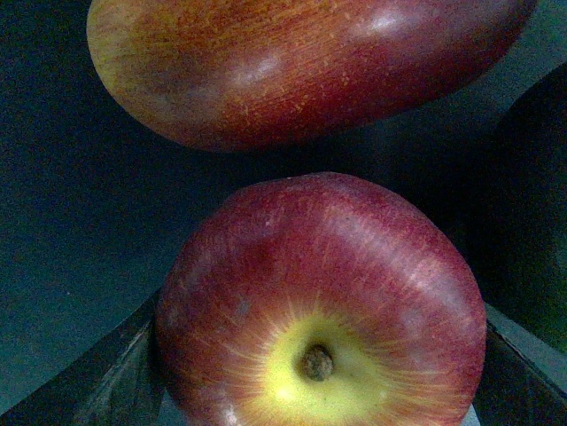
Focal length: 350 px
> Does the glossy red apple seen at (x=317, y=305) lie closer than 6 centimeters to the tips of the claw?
yes
